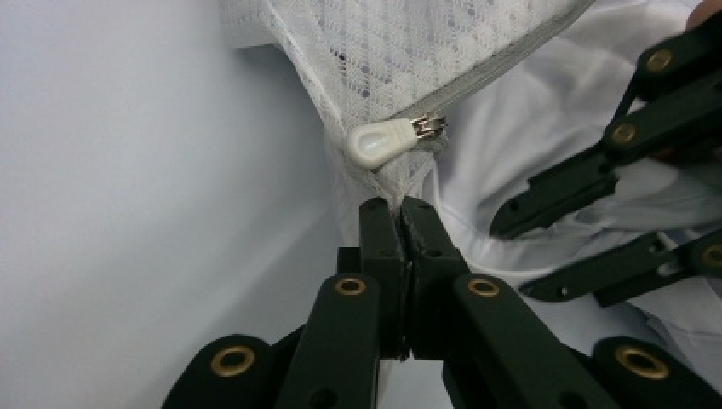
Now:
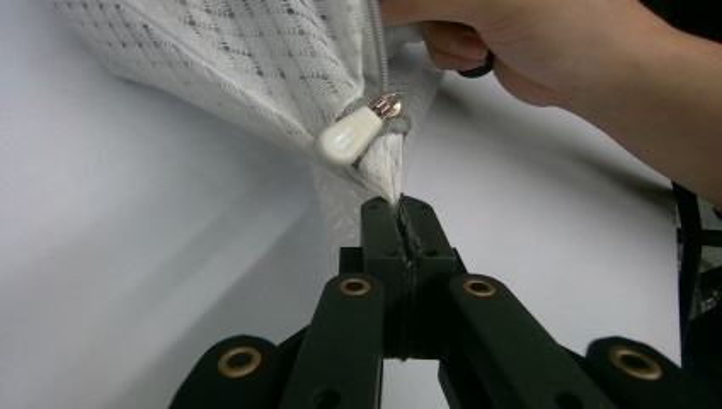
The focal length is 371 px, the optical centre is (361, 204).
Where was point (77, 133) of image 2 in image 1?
[215, 157]
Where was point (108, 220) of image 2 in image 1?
[249, 243]
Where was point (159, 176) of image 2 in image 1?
[289, 197]
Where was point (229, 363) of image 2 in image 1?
on the gripper
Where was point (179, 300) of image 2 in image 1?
hidden
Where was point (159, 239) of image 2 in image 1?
[295, 261]
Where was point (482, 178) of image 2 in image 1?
hidden
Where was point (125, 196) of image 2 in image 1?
[261, 219]
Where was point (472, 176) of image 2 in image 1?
hidden
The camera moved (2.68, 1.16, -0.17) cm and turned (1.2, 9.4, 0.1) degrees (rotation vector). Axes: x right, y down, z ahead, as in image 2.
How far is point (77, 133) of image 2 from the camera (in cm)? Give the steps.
In image 1: (215, 157)
Lens distortion: small
With the camera's turn undone = (215, 157) rotated by (-1.2, -9.4, -0.1) degrees = (140, 162)
Parallax in x = 140 - 77 = 63 px
Pixels from centre = 140 - 361 = -221 px
Depth = (focal length * move right - pixels from centre * move ahead) / parallax = (371 * 2.68 - (-221) * (-0.17)) / 63 = (994.28 - 37.57) / 63 = 956.71 / 63 = 15.2 cm
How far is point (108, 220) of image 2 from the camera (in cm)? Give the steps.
In image 1: (249, 243)
Lens distortion: small
With the camera's turn undone = (249, 243) rotated by (-1.2, -9.4, -0.1) degrees = (178, 254)
Parallax in x = 178 - 108 = 70 px
Pixels from centre = 178 - 361 = -183 px
Depth = (focal length * move right - pixels from centre * move ahead) / parallax = (371 * 2.68 - (-183) * (-0.17)) / 70 = (994.28 - 31.11) / 70 = 963.17 / 70 = 13.8 cm
